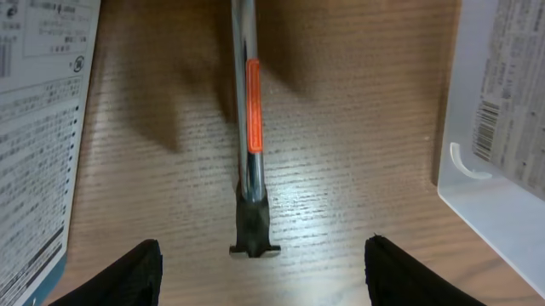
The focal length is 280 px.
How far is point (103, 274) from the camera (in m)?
0.067
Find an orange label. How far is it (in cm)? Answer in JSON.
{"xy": [252, 64], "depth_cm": 9.8}
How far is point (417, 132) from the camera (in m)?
0.153
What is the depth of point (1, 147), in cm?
7.8
